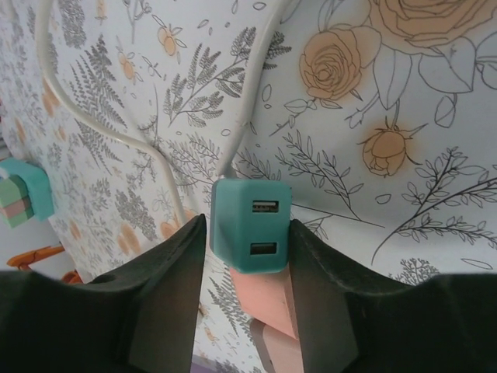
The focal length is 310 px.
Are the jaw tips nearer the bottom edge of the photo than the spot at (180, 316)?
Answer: No.
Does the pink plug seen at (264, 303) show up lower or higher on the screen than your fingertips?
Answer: Lower.
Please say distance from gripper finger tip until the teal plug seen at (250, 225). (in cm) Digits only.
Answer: 2.1
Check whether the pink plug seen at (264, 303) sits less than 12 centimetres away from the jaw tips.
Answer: Yes.
